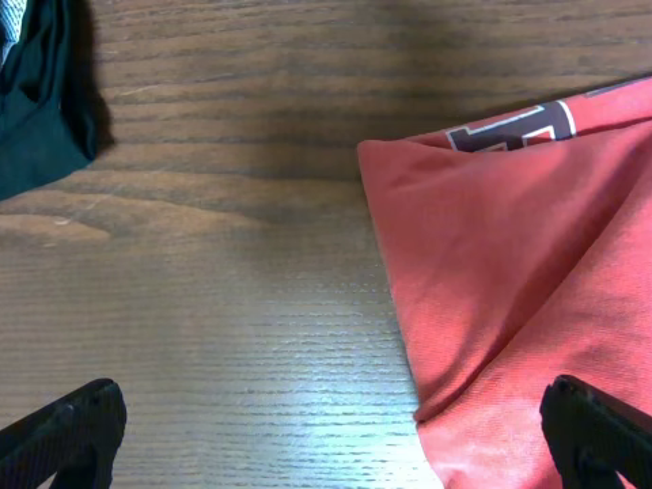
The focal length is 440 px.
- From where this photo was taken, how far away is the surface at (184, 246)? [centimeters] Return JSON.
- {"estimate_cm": 20.8}
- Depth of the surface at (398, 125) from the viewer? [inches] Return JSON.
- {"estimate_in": 7.8}
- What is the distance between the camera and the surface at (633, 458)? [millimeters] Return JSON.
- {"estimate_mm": 67}
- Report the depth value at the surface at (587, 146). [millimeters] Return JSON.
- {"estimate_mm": 183}
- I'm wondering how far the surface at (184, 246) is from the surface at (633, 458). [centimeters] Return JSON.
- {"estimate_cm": 18.4}
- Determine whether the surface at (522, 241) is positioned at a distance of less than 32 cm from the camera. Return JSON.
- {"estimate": true}
